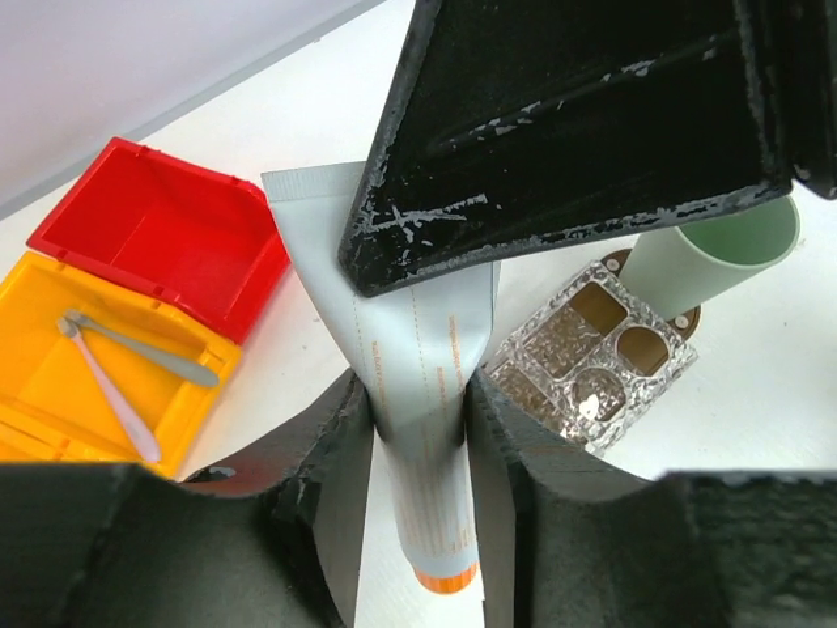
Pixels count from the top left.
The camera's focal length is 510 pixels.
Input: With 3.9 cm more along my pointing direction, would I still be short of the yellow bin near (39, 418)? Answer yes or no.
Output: Yes
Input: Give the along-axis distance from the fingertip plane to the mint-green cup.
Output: 17.0 cm.
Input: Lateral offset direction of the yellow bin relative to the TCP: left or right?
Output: Looks like left.
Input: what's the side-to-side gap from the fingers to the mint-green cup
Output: I'd say 17.4 cm right.
